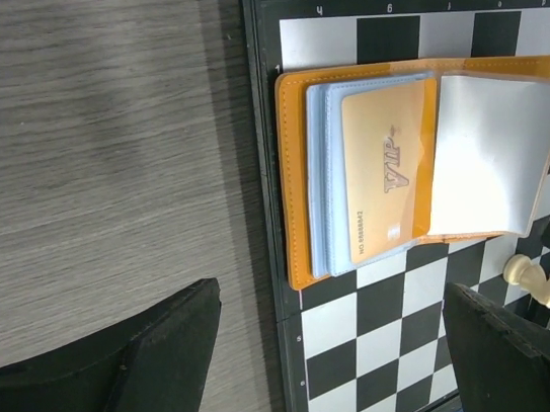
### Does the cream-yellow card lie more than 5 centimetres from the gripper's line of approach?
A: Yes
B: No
B

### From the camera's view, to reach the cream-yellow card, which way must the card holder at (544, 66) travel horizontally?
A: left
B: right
A

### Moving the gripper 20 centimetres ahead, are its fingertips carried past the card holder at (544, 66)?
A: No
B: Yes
B

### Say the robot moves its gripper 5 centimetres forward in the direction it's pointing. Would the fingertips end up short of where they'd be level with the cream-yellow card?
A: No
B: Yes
B

